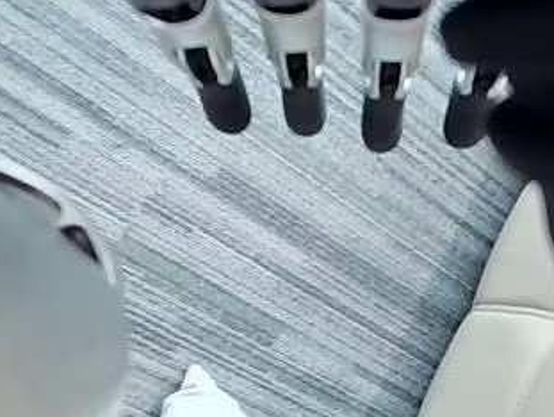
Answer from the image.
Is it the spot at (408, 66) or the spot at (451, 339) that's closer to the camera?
the spot at (408, 66)
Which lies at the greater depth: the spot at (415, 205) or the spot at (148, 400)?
The spot at (415, 205) is farther.
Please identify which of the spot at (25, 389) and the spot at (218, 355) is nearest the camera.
It looks like the spot at (25, 389) is nearer.
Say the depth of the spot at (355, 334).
Approximately 54.8 cm.
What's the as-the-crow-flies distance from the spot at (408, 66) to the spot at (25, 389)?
Somewhere around 14.3 cm.
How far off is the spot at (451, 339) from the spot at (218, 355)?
Estimated: 26.7 cm.
